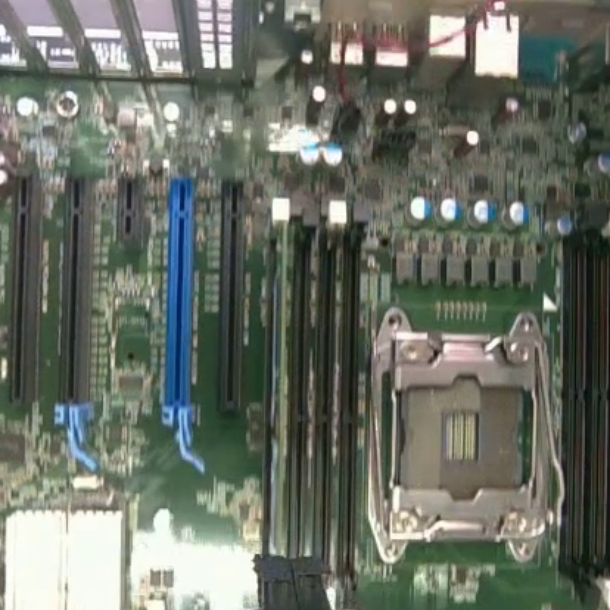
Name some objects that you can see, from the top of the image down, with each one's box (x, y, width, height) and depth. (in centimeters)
black RAM slot: [116, 175, 27, 71]; 22.7 cm
black RAM slot: [9, 177, 34, 228]; 22.7 cm
black expansion slot: [59, 178, 37, 224]; 22.7 cm
blue expansion slot: [162, 178, 43, 295]; 22.6 cm
black RAM slot: [218, 181, 28, 232]; 23.4 cm
black RAM slot: [286, 224, 26, 333]; 23.5 cm
black RAM slot: [336, 225, 26, 366]; 23.6 cm
black expansion slot: [312, 230, 25, 333]; 23.7 cm
black expansion slot: [262, 237, 16, 318]; 23.5 cm
silver CPU socket: [367, 308, 196, 255]; 23.8 cm

